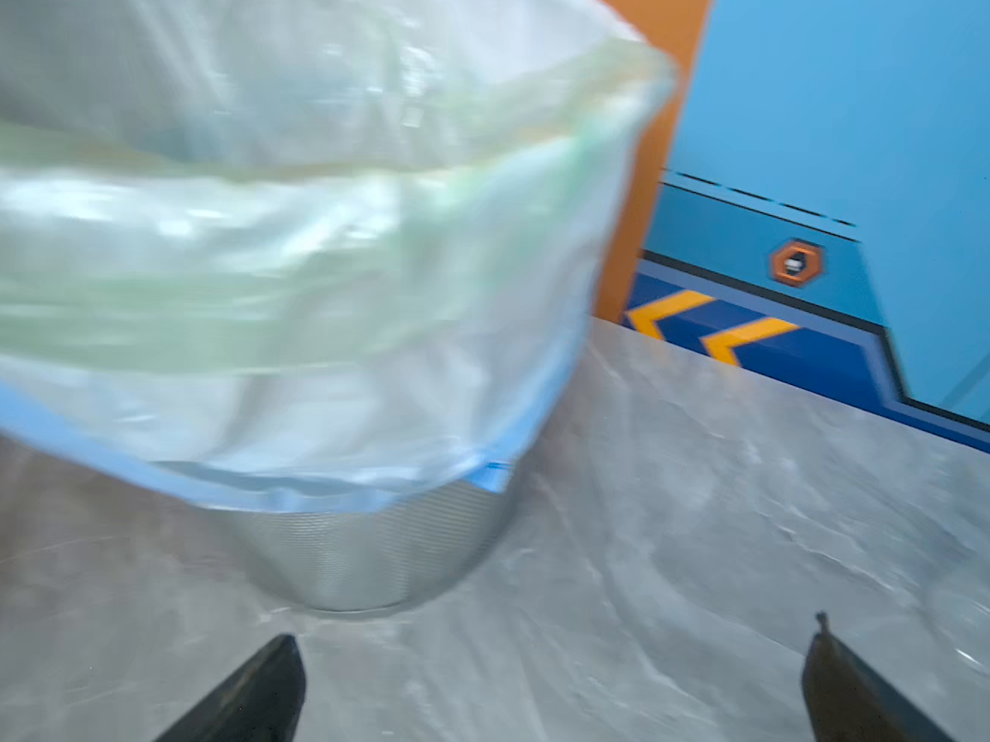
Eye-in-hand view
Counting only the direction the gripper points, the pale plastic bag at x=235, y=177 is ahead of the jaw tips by 0.041 m.
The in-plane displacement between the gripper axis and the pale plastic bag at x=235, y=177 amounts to 0.063 m to the left and 0.076 m up.
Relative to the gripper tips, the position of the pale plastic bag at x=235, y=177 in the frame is higher.
